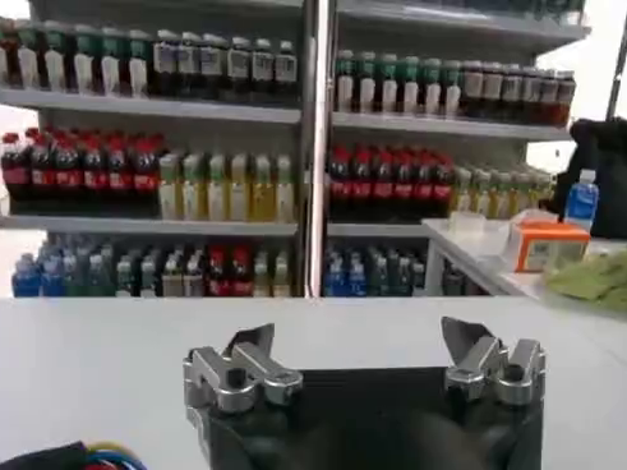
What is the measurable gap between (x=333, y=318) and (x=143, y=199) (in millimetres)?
984

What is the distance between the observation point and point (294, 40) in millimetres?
1589

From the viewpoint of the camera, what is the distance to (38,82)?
4.232 feet

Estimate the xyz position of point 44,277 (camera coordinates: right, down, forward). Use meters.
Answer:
(-0.828, 0.133, 1.371)

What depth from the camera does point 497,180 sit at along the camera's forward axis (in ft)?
4.767

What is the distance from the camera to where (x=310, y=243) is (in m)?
1.337

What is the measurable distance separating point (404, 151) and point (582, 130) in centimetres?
57.2

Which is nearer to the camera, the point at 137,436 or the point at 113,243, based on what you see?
the point at 137,436

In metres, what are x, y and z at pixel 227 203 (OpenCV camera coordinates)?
(-0.271, -0.099, 1.386)

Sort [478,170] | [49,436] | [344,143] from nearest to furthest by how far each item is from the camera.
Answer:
[49,436], [478,170], [344,143]

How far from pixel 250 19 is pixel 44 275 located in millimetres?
1090

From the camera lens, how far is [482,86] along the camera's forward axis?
4.523 feet

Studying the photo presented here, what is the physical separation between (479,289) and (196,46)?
1243 mm

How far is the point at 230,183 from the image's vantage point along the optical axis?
1.379m

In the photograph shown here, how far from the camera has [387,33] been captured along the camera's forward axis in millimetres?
1542

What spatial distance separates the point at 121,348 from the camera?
516 millimetres

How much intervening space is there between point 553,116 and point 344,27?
81.3 cm

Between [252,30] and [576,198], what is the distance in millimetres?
1237

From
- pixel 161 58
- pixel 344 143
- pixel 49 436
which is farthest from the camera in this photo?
pixel 344 143

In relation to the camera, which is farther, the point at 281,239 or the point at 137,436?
the point at 281,239

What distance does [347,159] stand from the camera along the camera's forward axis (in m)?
1.424

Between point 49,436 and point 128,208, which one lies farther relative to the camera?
point 128,208

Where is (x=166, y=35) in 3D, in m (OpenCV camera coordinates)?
(-0.432, -0.591, 1.298)
